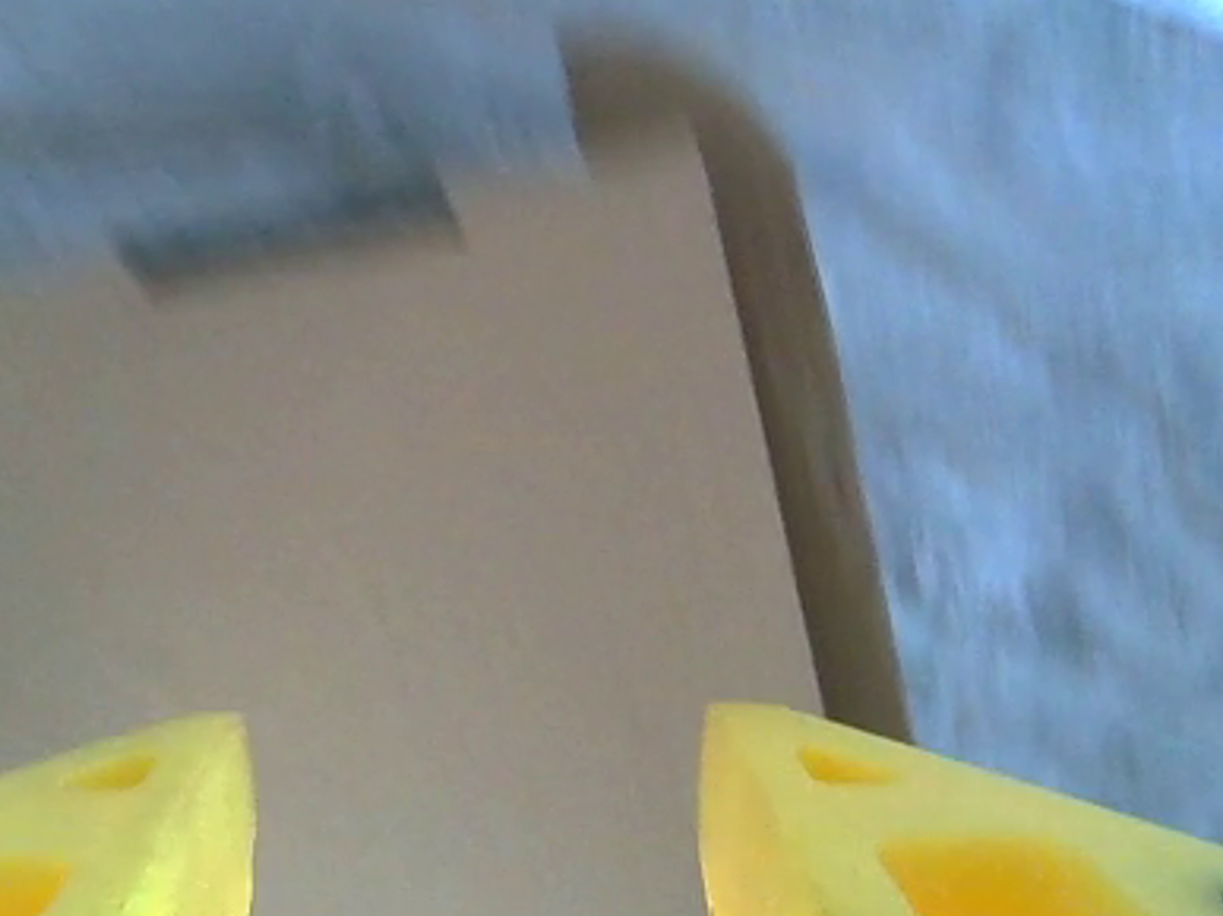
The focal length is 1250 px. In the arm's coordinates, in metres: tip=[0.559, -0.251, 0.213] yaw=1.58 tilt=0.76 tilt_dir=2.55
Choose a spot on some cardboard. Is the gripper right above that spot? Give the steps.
Cardboard: pixel (425, 497)
Where the gripper would land: (47, 605)
Error right in the picture ~ 0.061 m
Error up in the picture ~ 0.021 m
Picture right, in the arm's axes = (cos(yaw), sin(yaw)) = (cos(1.58), sin(1.58)) = (-0.009, 1.000)
Picture up, in the arm's axes = (-sin(yaw), cos(yaw)) = (-1.000, -0.009)
Move = error right * picture right + error up * picture up = 0.061 * (-0.009, 1.000) + 0.021 * (-1.000, -0.009) = (-0.022, 0.061) m
New position = tip + move = (0.559, -0.251) + (-0.022, 0.061) = (0.537, -0.190) m
Distance to move = sqrt((-0.022)**2 + 0.061**2) = 0.065 m
Lined up (within 0.02 m)? 0.065 >= 0.02, so no
